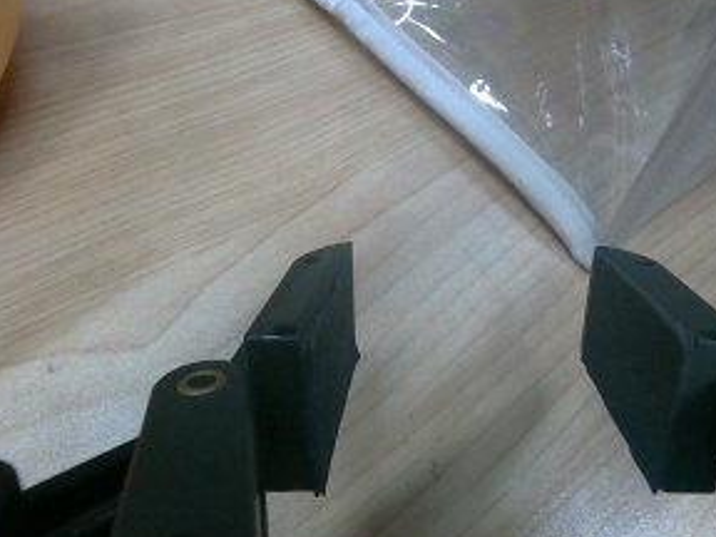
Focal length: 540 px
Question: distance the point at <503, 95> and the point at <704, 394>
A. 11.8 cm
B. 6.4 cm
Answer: A. 11.8 cm

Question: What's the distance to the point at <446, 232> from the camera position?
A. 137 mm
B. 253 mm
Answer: A. 137 mm

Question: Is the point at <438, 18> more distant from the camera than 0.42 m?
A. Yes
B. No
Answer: B. No

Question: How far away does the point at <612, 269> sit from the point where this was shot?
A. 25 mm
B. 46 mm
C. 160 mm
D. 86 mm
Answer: D. 86 mm

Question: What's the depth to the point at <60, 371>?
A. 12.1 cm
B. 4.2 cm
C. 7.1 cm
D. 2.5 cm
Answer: A. 12.1 cm

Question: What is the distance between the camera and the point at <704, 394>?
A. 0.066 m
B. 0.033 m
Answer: A. 0.066 m

